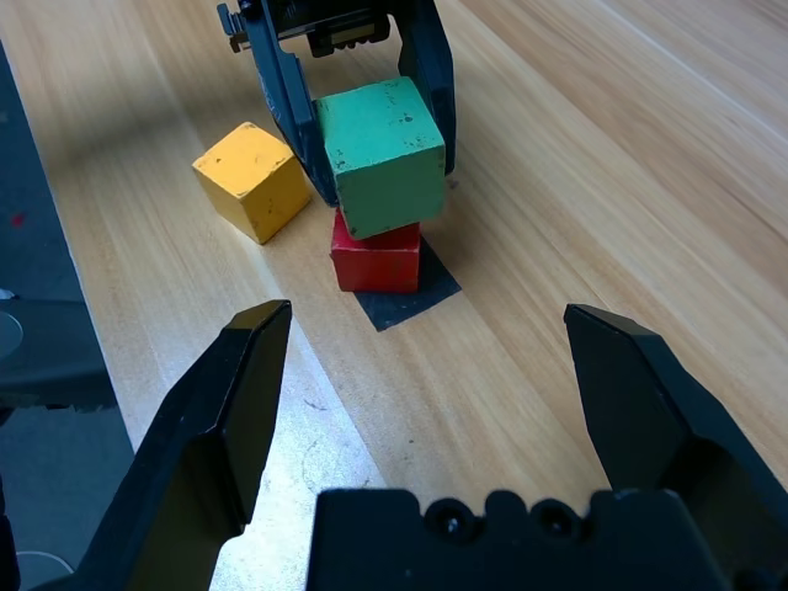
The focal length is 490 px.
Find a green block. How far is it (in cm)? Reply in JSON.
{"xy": [384, 140], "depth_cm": 18.1}
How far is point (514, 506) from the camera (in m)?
0.062
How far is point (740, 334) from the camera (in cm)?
22.4
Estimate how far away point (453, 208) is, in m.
0.271
